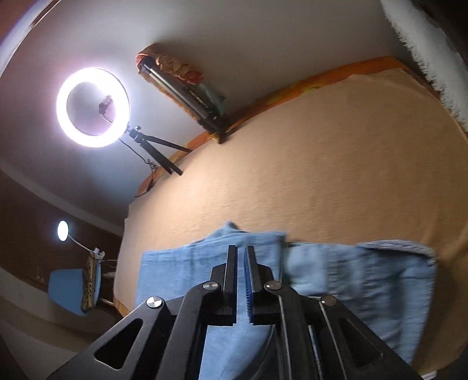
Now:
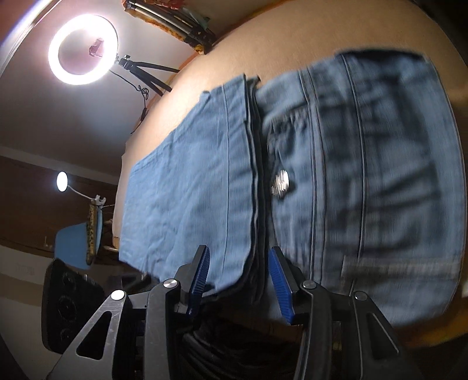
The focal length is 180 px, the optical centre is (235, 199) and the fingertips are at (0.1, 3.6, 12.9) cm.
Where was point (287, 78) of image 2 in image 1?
[316, 258]
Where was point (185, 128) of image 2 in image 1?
[208, 254]
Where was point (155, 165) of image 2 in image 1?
[172, 267]
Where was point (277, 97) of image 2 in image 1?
[305, 274]
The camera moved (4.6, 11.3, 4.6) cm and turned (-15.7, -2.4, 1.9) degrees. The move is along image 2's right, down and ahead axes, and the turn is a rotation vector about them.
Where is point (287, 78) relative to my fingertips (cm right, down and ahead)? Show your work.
Same point in image 1: (316, 258)
Lens distortion: too large to triangulate
Estimated depth ≈ 11.8 cm
Right of the camera ≈ 4.3 cm
Down from the camera ≈ -9.9 cm
From the fingertips = (right, down, depth) - fingertips = (4.3, -9.9, 11.8) - (0.1, 3.6, 12.9) = (4.2, -13.5, -1.1) cm
Would the fingertips close on that exact spot? no
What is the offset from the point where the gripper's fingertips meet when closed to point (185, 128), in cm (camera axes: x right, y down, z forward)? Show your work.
Same point in image 1: (208, 254)
Lens distortion: too large to triangulate
Estimated depth ≈ 23.6 cm
Right of the camera ≈ -7.1 cm
Down from the camera ≈ -10.3 cm
From the fingertips = (right, down, depth) - fingertips = (-7.1, -10.3, 23.6) - (0.1, 3.6, 12.9) = (-7.2, -13.9, 10.7) cm
Would the fingertips close on that exact spot? no
